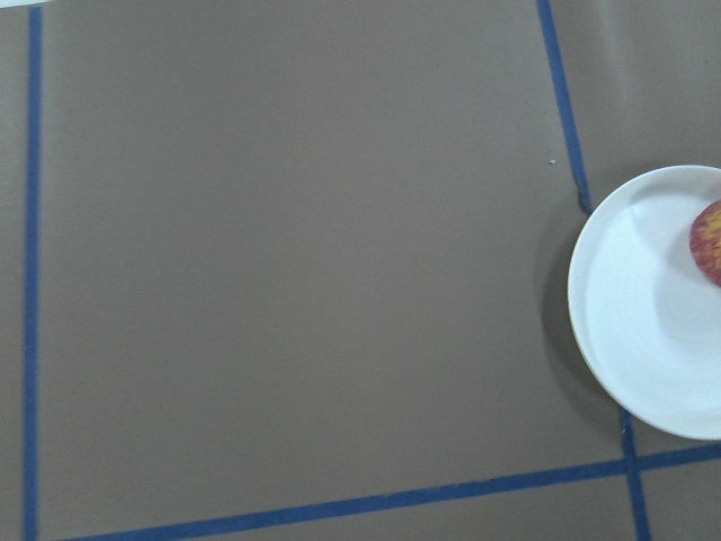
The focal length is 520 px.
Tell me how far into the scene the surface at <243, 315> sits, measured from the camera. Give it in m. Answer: Approximately 0.37 m.
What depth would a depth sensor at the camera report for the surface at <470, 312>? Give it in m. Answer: Approximately 0.38 m.
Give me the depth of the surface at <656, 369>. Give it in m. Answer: Approximately 0.37 m.
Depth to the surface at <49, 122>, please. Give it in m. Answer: Approximately 0.39 m.
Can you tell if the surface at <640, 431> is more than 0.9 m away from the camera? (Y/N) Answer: N.
